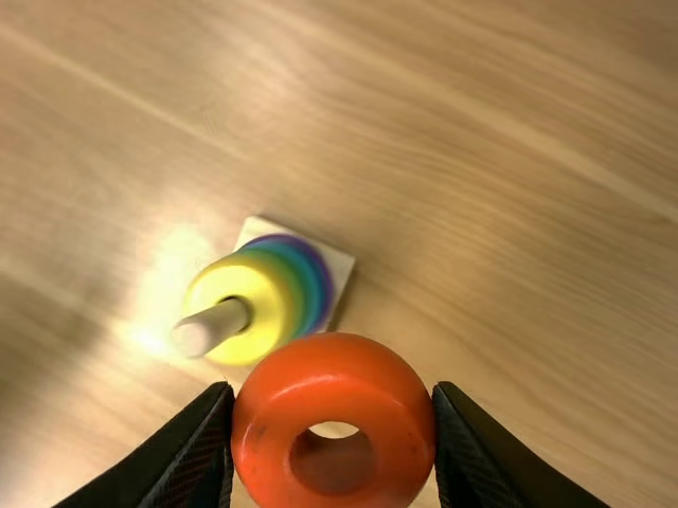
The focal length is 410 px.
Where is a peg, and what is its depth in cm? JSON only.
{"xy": [213, 327], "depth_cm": 13.7}
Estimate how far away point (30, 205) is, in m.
0.321
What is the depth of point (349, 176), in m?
0.313
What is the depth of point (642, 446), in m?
0.312
